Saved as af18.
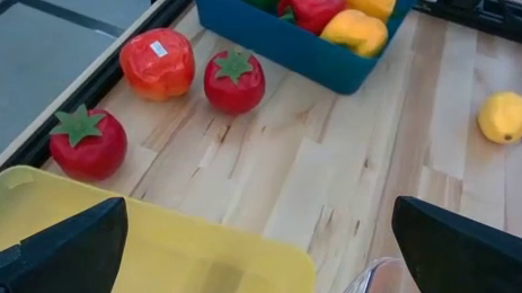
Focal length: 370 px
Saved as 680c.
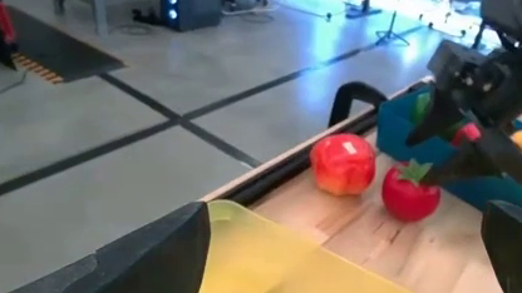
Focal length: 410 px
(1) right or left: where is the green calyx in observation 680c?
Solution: right
